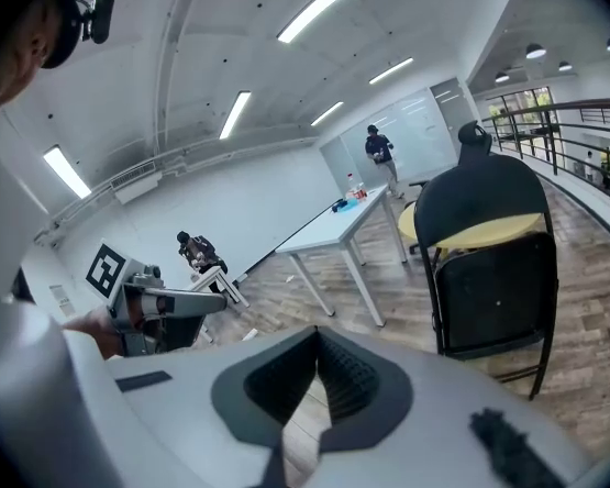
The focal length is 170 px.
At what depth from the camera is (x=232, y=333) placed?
193.3cm

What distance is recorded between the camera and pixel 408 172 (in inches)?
173.47

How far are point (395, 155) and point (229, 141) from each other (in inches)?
190.32

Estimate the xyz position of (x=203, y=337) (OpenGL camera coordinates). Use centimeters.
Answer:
(-157.3, -142.0, -215.1)

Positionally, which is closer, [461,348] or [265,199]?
[461,348]

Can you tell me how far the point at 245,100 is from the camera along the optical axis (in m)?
2.134

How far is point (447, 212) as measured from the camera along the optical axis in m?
0.379

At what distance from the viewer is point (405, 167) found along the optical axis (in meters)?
4.405

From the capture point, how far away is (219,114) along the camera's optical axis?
3.035 metres

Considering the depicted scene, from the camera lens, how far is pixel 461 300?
365 millimetres

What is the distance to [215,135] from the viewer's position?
3588 millimetres

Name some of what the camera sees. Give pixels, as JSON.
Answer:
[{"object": "chair", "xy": [492, 265]}]

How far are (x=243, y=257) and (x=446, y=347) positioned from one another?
13.371ft

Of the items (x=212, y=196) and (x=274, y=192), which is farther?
(x=274, y=192)

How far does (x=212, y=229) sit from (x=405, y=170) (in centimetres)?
572.5

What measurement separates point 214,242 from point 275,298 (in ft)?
7.614

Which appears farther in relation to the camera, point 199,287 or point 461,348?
point 199,287

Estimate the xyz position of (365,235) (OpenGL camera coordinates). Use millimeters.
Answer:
(946, 131, -2475)
